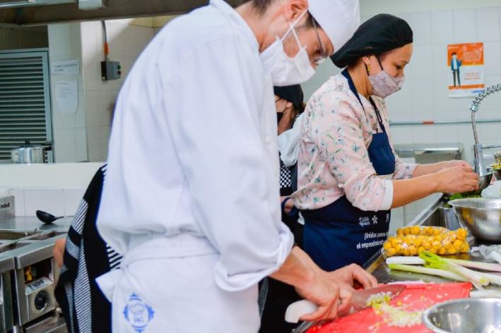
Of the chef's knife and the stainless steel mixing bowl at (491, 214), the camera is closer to the chef's knife.
